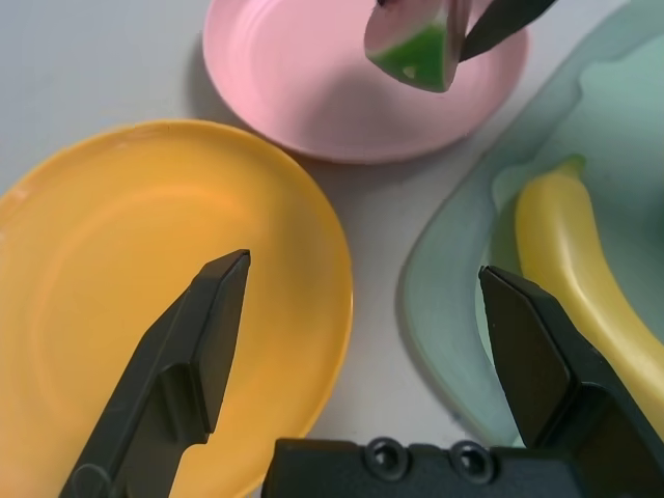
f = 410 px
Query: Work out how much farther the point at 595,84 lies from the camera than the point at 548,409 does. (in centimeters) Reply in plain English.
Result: Roughly 15.9 centimetres.
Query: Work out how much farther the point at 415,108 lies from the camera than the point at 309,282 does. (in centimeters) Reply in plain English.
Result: Roughly 3.5 centimetres.
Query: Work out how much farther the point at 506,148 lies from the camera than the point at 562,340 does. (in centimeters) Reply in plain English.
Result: Roughly 14.8 centimetres.
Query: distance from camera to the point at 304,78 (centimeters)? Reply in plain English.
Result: About 25.5 centimetres from the camera.
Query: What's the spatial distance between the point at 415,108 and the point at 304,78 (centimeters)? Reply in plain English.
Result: They're about 7.2 centimetres apart.
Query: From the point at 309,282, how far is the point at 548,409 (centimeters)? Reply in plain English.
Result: They're about 13.5 centimetres apart.
